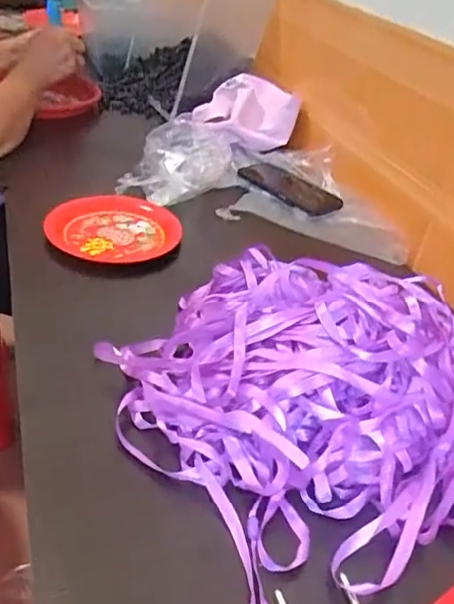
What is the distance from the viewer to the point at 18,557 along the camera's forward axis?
1.134 meters

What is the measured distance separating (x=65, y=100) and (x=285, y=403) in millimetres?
954

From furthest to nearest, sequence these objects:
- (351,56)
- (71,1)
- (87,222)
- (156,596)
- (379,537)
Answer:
(71,1)
(351,56)
(87,222)
(156,596)
(379,537)

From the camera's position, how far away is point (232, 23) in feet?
3.514

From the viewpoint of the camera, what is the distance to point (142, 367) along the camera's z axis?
20.17 inches

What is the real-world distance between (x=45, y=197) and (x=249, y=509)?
31.54 inches

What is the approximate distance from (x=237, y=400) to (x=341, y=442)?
0.089m

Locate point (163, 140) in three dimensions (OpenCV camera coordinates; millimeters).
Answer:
(-97, -246, 901)

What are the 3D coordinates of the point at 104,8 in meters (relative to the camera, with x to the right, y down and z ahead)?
(-0.297, -0.707, 1.430)

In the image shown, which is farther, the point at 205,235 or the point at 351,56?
the point at 351,56

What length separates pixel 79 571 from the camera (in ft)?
1.862

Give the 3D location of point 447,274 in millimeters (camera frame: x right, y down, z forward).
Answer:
(268, -34, 717)

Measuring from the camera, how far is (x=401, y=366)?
478 millimetres

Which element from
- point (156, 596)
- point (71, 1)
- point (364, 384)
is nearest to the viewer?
point (364, 384)

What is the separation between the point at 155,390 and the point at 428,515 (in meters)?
0.234

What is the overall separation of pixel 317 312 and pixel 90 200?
0.430 meters

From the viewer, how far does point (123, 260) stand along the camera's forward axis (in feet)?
2.323

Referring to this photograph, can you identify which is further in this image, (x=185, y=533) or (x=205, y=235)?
(x=205, y=235)

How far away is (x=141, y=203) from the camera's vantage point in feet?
2.668

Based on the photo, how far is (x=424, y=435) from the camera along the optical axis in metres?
0.467

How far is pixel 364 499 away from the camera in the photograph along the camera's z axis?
0.437 meters

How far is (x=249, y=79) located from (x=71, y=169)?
0.365m

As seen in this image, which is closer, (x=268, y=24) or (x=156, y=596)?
(x=156, y=596)
